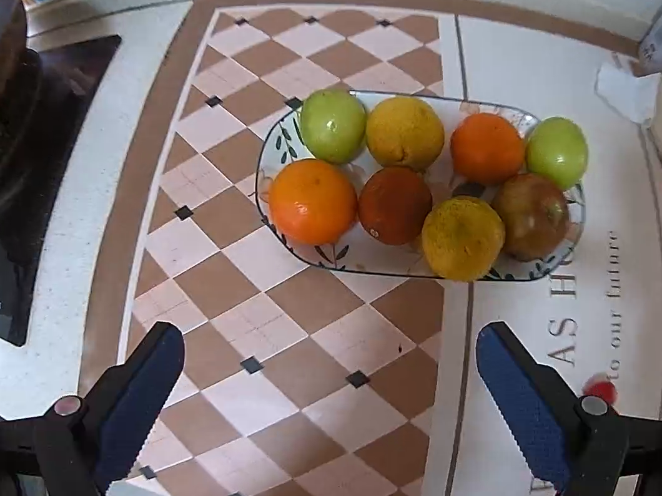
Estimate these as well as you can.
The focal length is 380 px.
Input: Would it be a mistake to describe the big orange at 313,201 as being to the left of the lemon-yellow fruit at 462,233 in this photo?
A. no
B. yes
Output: A
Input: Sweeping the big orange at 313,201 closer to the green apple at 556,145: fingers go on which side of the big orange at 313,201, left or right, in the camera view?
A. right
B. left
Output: B
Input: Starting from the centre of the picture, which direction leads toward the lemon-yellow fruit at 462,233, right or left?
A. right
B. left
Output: A
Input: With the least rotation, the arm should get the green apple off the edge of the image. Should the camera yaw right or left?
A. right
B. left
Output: B
